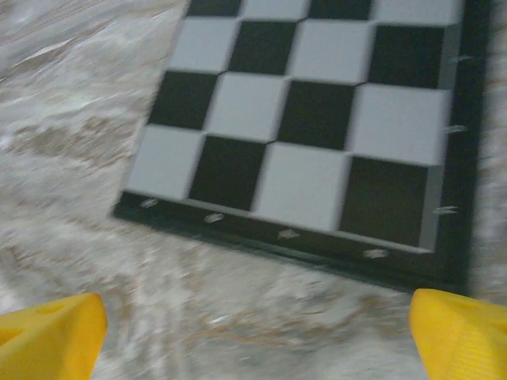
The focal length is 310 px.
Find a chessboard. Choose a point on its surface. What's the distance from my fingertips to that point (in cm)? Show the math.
Where the fingertips would meet: at (258, 307), depth ≈ 9.4 cm
Chessboard: at (317, 119), depth ≈ 16.3 cm
Forward = object depth - fingertip depth = 16.3 - 9.4 = 6.9 cm
Right of the fingertips ≈ 3.2 cm
Down from the fingertips ≈ -7.3 cm
Straight-line distance = √(forward² + right² + down²) = √(6.9² + 3.2² + (-7.3)²) = 10.5 cm
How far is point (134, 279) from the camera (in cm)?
20.3
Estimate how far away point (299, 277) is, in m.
0.181
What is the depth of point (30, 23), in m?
0.293
